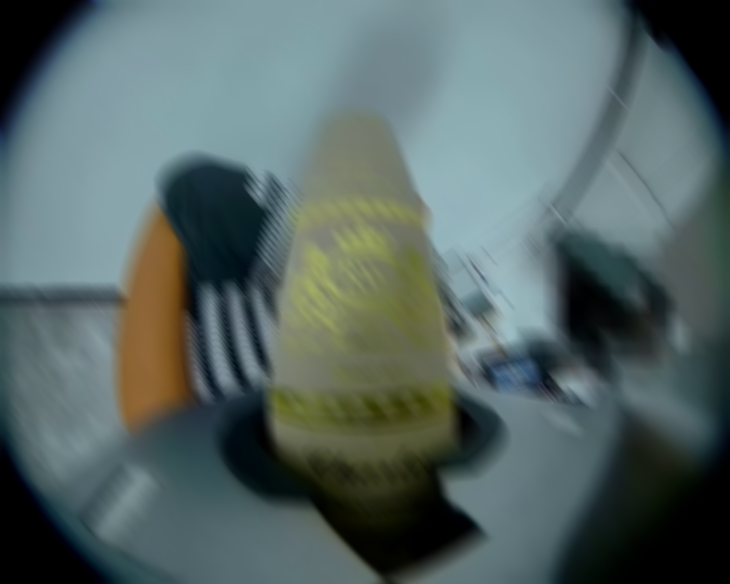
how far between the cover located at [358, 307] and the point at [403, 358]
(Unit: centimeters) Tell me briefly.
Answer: Somewhere around 2.0cm.
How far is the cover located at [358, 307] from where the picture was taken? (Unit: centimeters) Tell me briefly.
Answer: Depth: 5.1cm.
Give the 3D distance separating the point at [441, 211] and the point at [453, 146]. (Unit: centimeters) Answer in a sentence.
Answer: They're about 37.0cm apart.
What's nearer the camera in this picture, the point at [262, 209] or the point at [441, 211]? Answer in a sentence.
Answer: I'd say the point at [262, 209].
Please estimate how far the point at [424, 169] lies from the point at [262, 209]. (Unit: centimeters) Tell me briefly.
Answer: ~53.9cm
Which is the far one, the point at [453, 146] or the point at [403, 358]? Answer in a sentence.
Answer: I think the point at [453, 146].
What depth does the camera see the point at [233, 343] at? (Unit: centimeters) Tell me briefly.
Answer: About 34.1cm from the camera.
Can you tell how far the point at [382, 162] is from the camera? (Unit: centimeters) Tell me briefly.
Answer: Close to 7.6cm.
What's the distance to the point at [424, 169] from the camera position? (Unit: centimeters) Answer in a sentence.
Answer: It's 52.3cm away.
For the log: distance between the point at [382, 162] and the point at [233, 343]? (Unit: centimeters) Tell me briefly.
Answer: Around 46.0cm, point to point.
